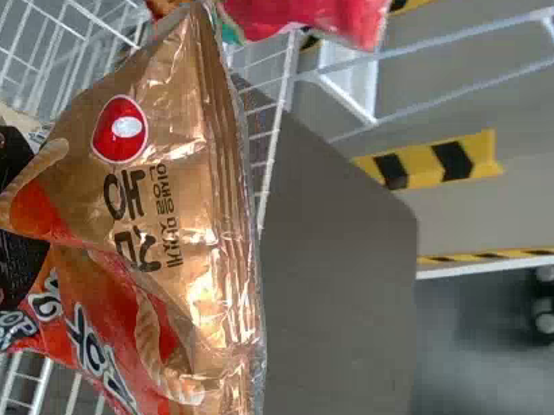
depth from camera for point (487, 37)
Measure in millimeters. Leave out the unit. 1566
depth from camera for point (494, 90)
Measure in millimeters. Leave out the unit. 1483
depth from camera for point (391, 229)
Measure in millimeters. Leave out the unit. 1093
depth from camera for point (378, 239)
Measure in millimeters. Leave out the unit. 1049
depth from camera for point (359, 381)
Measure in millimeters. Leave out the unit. 938
